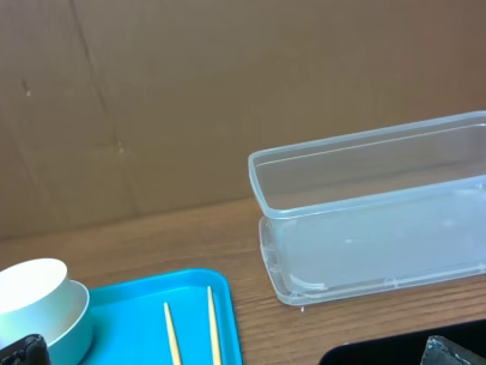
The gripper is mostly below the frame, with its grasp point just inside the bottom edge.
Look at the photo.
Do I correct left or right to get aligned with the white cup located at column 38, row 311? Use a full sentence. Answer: Aligning the TCP with the white cup located at column 38, row 311 requires a shift to the left.
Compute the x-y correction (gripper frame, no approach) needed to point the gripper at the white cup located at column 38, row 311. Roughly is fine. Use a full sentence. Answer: Aligning the claw with the white cup located at column 38, row 311 in the gripper's frame takes 159 millimeters to the left and 131 millimeters down.
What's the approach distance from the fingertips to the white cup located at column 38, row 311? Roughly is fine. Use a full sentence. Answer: Depth-wise, along the approach, the white cup located at column 38, row 311 lies in front of the fingers by 179 millimeters.
